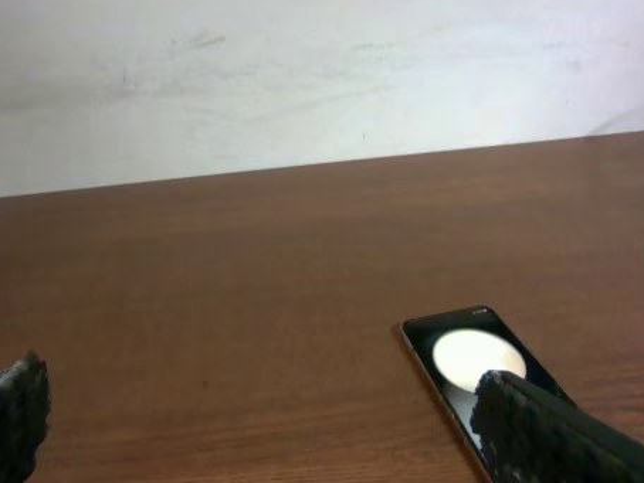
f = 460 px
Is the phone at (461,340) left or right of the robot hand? right
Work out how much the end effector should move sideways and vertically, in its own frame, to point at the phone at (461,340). 134 millimetres to the right / 140 millimetres down
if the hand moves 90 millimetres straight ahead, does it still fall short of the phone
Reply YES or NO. YES
